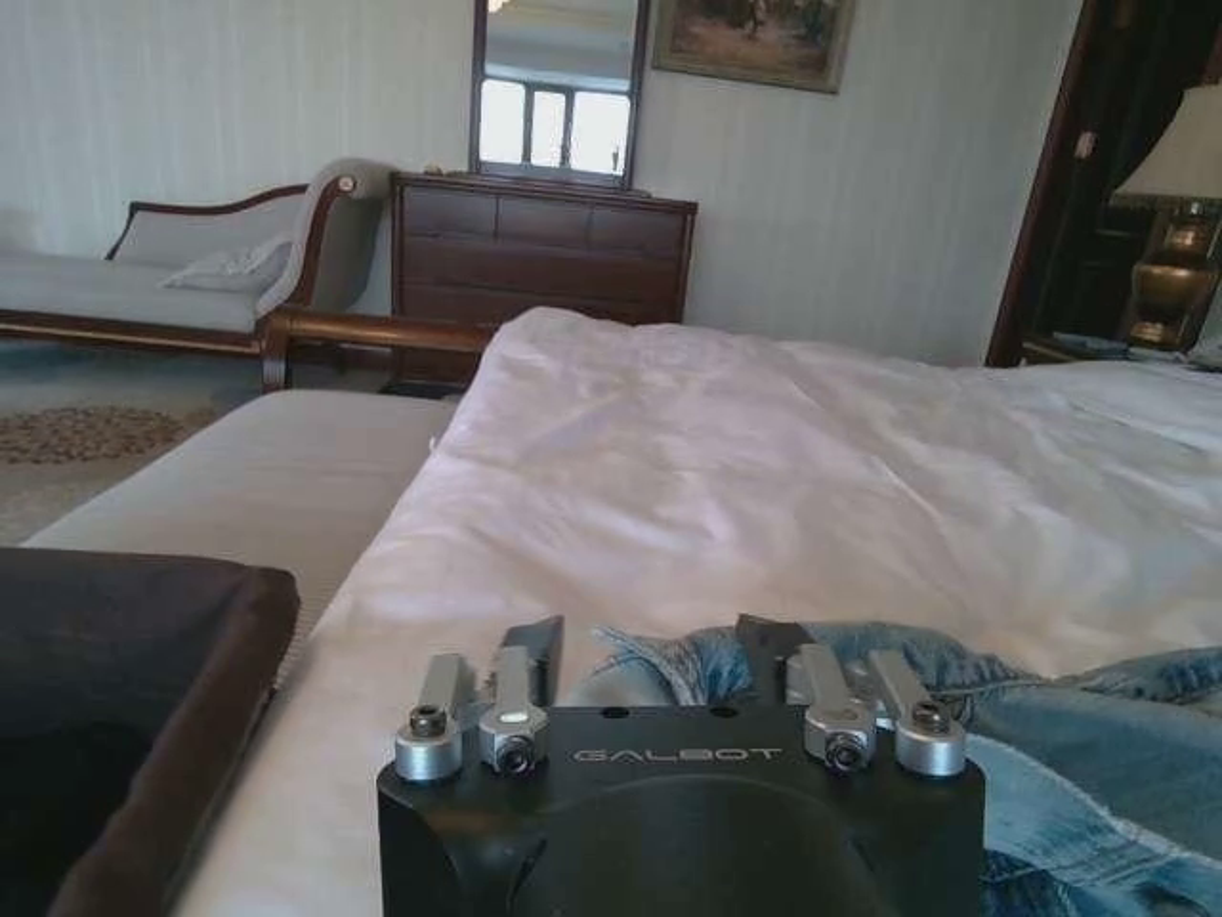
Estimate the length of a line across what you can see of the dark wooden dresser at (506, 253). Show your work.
True span ≈ 113.5 cm
Endpoints: (395, 247), (688, 263)
Apparent span = √((688 - 395)² + (263 - 247)²) = 293 px
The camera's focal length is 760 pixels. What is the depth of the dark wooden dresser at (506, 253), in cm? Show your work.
Distance = focal length · true span / apparent span = 760 · 113.5 / 293 = 294.4 cm
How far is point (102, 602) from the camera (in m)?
0.40
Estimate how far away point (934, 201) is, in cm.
338.4
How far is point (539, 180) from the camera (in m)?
3.04
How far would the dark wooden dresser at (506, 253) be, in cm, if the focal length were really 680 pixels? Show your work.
Distance = focal length · true span / apparent span = 680 · 113.5 / 293 = 263.4 cm
